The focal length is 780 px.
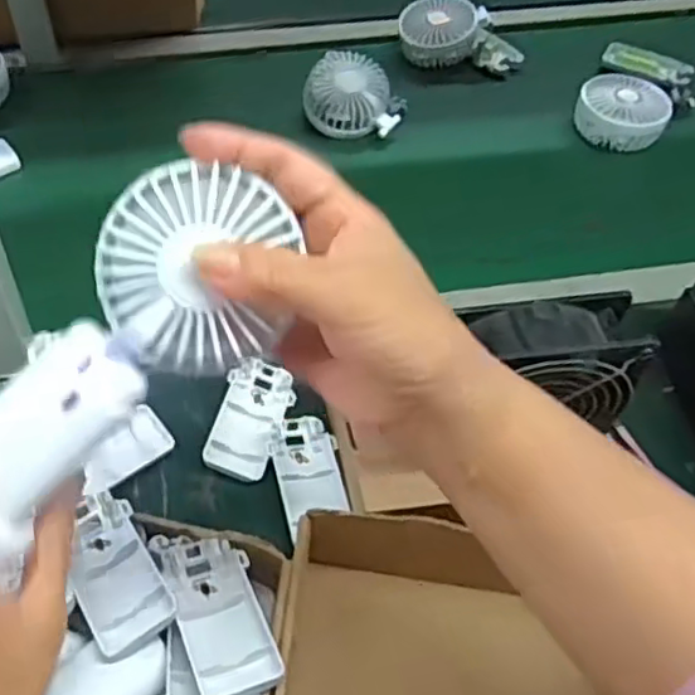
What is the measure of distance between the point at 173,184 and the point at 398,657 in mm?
341

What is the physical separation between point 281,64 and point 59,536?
0.743 metres

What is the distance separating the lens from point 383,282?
30.6 centimetres

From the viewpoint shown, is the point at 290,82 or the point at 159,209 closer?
the point at 159,209

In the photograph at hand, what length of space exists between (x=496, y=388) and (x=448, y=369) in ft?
0.070

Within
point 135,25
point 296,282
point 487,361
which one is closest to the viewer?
point 296,282

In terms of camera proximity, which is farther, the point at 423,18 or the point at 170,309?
the point at 423,18

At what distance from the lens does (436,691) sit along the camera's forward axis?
0.496 meters

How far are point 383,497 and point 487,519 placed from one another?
0.170m

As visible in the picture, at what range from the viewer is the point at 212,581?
1.514ft

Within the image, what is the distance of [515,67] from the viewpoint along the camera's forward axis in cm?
91.9

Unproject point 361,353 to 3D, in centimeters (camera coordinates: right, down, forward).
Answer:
(0.4, 0.2, 30.4)

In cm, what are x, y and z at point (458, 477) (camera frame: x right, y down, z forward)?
(4.4, 5.3, 33.7)

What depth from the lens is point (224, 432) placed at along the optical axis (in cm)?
57.2

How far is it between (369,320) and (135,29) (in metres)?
0.715

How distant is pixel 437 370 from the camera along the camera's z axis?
311 millimetres

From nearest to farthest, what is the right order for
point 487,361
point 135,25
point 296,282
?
point 296,282 < point 487,361 < point 135,25

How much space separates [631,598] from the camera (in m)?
0.330

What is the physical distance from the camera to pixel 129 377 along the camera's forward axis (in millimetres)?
307

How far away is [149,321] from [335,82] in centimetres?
56.9

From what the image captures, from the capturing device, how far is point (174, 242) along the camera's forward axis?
0.293m

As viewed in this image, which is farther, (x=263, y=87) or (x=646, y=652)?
(x=263, y=87)

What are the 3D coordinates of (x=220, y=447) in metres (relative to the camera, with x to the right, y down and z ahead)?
(-0.094, 0.072, 0.565)
